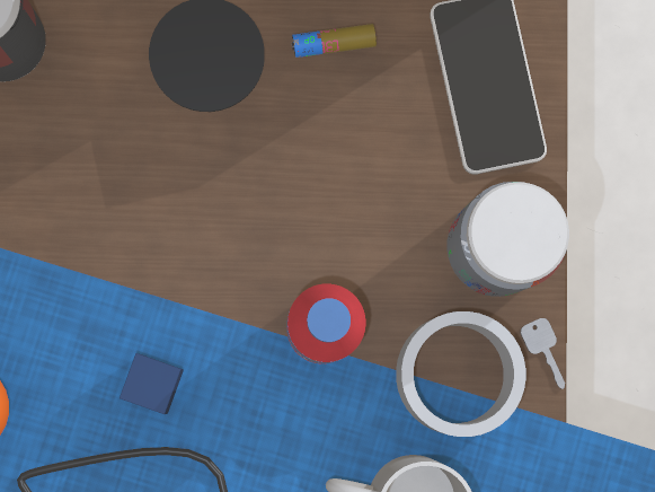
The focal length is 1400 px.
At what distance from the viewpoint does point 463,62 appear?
3.646 ft

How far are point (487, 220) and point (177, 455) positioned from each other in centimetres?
30.0

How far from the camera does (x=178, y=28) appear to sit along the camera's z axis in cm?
110.9

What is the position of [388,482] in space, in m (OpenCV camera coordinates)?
(0.043, 0.167, 0.988)

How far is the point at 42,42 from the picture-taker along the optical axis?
1089 mm

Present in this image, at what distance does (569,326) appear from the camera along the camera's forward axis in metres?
1.775

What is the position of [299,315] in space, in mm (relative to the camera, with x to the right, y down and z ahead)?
(-20, 49, 991)

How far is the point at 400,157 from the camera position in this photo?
1110 mm

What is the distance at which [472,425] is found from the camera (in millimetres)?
1043

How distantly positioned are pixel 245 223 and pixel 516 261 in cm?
22.7

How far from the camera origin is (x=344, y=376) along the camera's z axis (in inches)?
42.93

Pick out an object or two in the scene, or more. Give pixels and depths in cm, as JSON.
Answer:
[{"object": "coaster", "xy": [206, 54], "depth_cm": 110.8}, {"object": "key", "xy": [542, 343], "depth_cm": 109.6}, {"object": "jar", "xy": [507, 239], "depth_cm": 99.9}]

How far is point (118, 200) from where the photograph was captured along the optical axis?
1098mm
